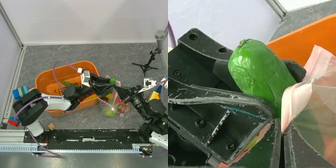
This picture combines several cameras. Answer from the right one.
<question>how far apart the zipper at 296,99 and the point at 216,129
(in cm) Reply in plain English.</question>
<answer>Measured point to point, the zipper at 296,99 and the point at 216,129 are 8.1 centimetres apart.</answer>
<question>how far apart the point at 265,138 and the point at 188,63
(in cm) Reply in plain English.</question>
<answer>Measured point to point, the point at 265,138 and the point at 188,63 are 13.2 centimetres apart.</answer>
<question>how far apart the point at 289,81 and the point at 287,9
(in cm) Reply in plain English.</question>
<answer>Measured point to point, the point at 289,81 and the point at 287,9 are 92.8 centimetres apart.</answer>
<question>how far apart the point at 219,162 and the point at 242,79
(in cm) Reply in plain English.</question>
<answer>Measured point to point, the point at 219,162 and the point at 242,79 are 8.7 centimetres apart.</answer>
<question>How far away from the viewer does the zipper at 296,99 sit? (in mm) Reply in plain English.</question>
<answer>Looking through the camera, the zipper at 296,99 is about 133 millimetres away.</answer>
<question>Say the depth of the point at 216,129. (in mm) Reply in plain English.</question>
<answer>The point at 216,129 sits 191 millimetres from the camera.</answer>
